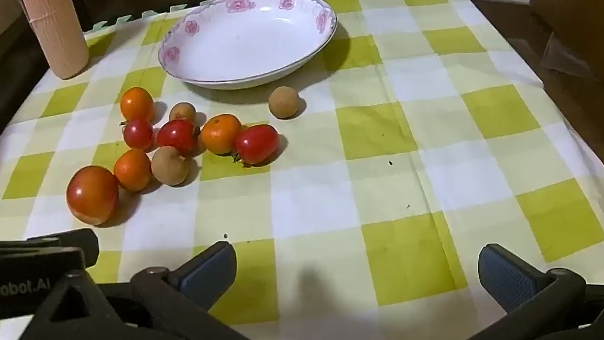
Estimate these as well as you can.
**3 inches wide hole, the small red tomato located at (x=255, y=143) pass or not
Yes or no?**
yes

**Find the distance between the red cherry tomato located at (x=139, y=134) and the small red tomato located at (x=255, y=143). Answer in inches. Leave out the unit.**
4

